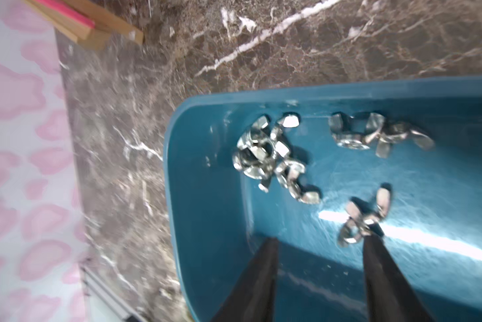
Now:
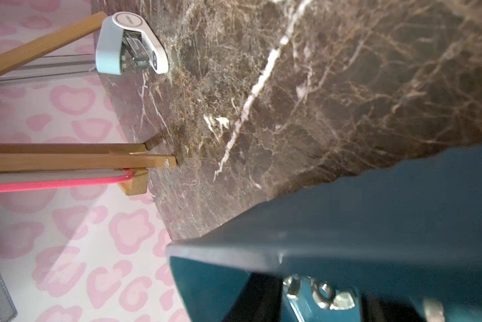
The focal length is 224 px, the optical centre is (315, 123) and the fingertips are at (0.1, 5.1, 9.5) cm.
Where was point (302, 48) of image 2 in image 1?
[373, 1]
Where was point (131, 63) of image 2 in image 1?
out of view
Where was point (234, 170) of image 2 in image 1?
[235, 73]
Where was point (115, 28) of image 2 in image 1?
out of view
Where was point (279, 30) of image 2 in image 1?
out of view
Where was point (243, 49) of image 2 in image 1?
out of view
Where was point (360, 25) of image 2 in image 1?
[427, 9]
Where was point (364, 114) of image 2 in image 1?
[398, 68]
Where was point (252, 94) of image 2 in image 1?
[300, 14]
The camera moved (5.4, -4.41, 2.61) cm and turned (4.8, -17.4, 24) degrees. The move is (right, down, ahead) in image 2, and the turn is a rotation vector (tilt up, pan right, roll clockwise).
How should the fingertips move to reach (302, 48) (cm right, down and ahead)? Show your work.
Match in image 1: (373, 1)
Lens distortion: small
Without the rotation = (373, 1) rotated by (-4.8, 17.4, -24) degrees = (390, -14)
Shift in x = 390 - 302 = 88 px
Pixels from centre = 390 - 315 = 75 px
Depth = (focal length * move right - pixels from centre * move ahead) / shift = (224 * 5.4 - 75 * 2.61) / 88 = (1209.6 - 195.75) / 88 = 1013.85 / 88 = 11.5 cm
Right of the camera: about -0.7 cm
Down from the camera: about -3.6 cm
From the fingertips = (right, down, depth) - fingertips = (-0.7, -3.6, 11.5) - (0.1, 5.1, 9.5) = (-0.8, -8.7, 2.0) cm
Between the fingers? no
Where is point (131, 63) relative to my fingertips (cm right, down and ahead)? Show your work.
Match in image 1: out of view, so can't triangulate
Estimated depth: about 21.0 cm
Right of the camera: about -17.4 cm
Down from the camera: about -5.2 cm
From the fingertips = (right, down, depth) - fingertips = (-17.4, -5.2, 21.0) - (0.1, 5.1, 9.5) = (-17.5, -10.3, 11.5) cm
Between the fingers? no
